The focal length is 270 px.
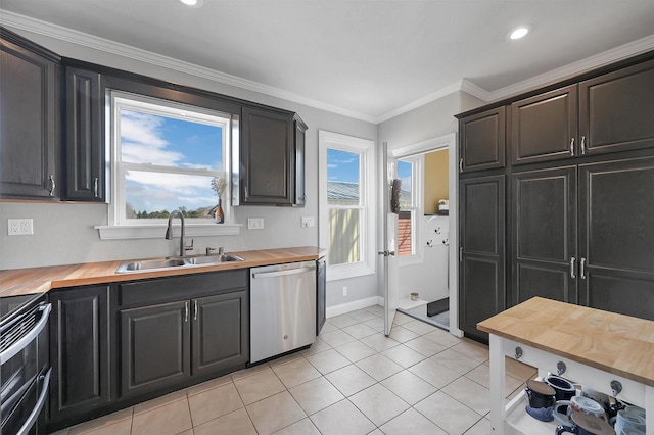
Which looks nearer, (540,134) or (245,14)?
(245,14)

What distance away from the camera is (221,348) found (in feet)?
7.14

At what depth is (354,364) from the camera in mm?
2449

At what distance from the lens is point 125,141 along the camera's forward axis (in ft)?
7.85

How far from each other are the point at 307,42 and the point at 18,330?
2.58 metres

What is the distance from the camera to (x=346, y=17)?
6.55ft

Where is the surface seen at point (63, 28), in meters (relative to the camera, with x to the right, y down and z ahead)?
(-2.02, -1.46, 2.08)

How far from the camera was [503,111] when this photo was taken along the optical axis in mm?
2531

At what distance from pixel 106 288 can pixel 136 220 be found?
827 millimetres

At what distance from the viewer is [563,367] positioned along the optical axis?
102 centimetres

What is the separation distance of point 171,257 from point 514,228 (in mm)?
3148

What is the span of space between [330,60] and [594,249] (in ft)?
8.78

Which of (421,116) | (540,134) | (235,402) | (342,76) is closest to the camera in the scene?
(235,402)

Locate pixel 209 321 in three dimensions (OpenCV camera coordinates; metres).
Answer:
(-0.92, 0.82, 2.12)

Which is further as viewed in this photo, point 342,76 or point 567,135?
point 342,76

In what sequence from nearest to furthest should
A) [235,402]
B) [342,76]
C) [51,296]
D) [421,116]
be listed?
[51,296] < [235,402] < [342,76] < [421,116]

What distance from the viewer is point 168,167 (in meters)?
2.57

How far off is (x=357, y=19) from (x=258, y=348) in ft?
9.05

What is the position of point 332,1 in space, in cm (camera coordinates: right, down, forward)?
(4, -147, 183)

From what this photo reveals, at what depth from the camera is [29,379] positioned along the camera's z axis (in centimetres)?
137

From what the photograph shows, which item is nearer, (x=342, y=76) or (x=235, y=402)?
(x=235, y=402)

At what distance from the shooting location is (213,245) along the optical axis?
273cm

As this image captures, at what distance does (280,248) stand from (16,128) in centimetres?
222
